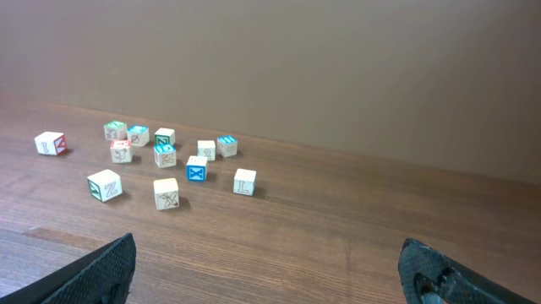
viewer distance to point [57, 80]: 0.66 m
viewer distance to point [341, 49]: 0.54 m
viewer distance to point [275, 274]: 0.30 m
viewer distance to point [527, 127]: 0.55 m
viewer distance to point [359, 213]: 0.42 m
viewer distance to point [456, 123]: 0.56 m
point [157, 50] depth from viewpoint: 0.59 m
